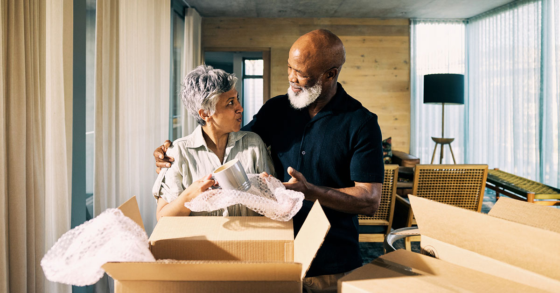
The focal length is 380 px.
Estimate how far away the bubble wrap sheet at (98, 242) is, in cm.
59.6
